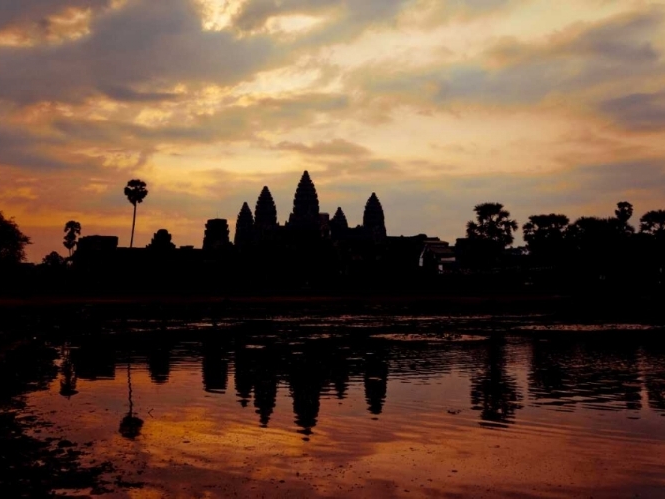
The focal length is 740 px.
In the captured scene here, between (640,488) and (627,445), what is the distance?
375cm

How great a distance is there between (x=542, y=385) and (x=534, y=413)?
5.90m

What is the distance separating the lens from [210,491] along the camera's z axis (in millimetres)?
12848

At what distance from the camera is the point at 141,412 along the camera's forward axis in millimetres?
20937

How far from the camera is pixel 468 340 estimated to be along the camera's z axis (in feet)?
148

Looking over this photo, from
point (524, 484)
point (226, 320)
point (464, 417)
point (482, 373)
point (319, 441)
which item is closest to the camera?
point (524, 484)

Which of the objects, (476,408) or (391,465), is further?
(476,408)

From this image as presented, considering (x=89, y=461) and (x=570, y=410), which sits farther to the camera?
(x=570, y=410)

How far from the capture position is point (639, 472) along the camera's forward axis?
1433cm

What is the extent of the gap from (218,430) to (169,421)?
1.91 metres

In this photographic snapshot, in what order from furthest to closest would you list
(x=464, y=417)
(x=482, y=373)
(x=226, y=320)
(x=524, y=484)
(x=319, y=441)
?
(x=226, y=320) > (x=482, y=373) > (x=464, y=417) > (x=319, y=441) > (x=524, y=484)

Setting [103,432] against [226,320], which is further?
[226,320]

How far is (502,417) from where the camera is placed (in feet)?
66.6

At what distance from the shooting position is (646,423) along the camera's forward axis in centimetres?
1929

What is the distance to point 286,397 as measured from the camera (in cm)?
2358

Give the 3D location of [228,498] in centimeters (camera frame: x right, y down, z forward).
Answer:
(-175, 418, 1242)

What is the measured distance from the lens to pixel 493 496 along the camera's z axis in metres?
12.8

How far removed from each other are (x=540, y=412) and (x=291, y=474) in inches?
383

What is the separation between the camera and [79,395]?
78.1 ft

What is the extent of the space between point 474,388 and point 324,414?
7270 mm

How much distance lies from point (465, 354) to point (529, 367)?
5380 mm

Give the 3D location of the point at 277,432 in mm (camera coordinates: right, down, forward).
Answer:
(-1345, 4479, 18113)

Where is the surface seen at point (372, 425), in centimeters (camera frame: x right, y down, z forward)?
(103, 455, 1917)
